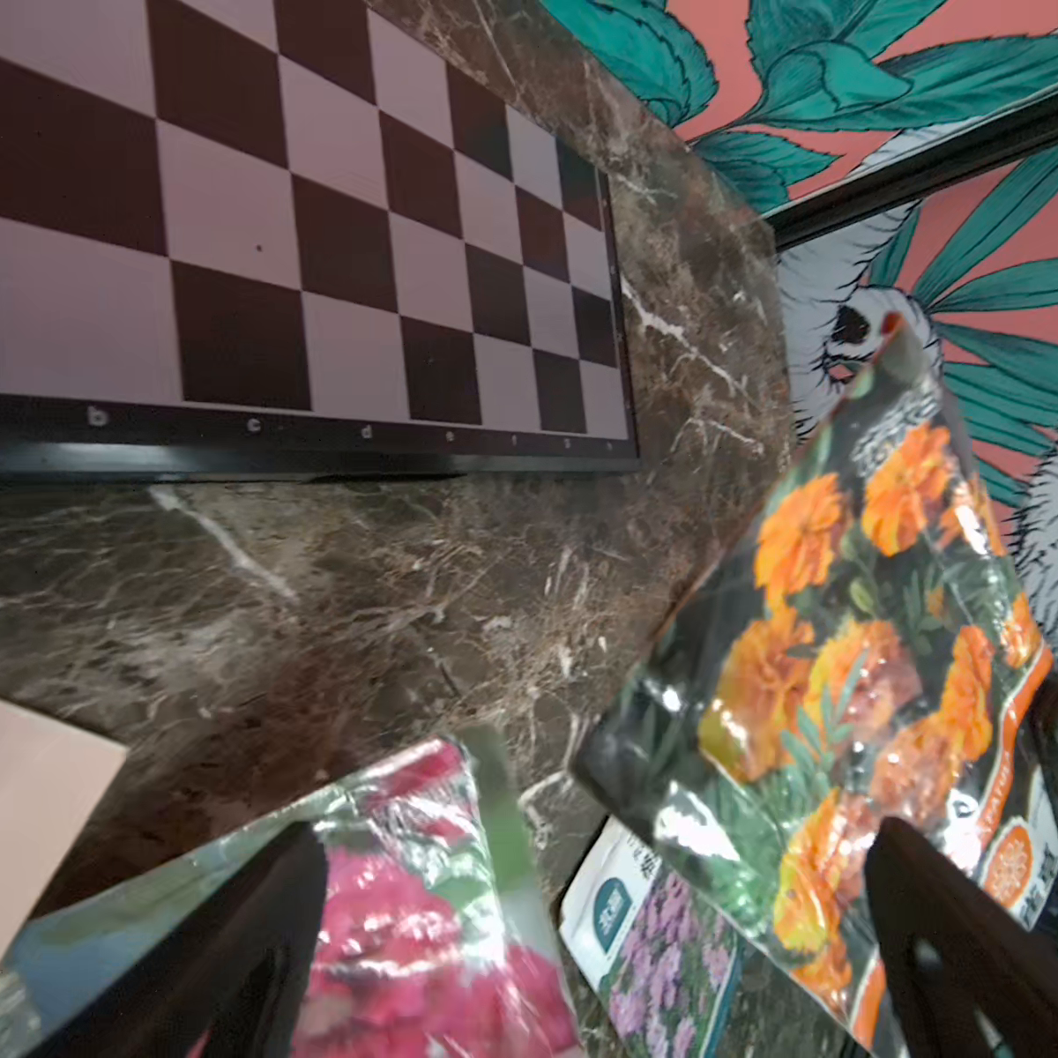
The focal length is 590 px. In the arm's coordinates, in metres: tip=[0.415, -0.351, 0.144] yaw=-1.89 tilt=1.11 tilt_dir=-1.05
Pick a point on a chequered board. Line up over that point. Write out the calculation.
Chequered board: at (132, 207)
Going straight down, the gripper lands at: (591, 849)
Error right in the image ≈ -0.055 m
Error up in the image ≈ 0.122 m
Image right, in the arm's axes = (cos(yaw), sin(yaw)) = (cos(-1.89), sin(-1.89)) = (-0.314, -0.949)
Image up, in the arm's axes = (-sin(yaw), cos(yaw)) = (0.949, -0.314)
Move = error right × image right + error up × image up = -0.055 × (-0.314, -0.949) + 0.122 × (0.949, -0.314) = (0.133, 0.014) m
Target = tip + move = (0.415, -0.351) + (0.133, 0.014) = (0.548, -0.337) m
Length of the move = √(0.133² + 0.014²) = 0.134 m
Lined up before the move (within 0.02 m)? 0.134 ≥ 0.02, so no
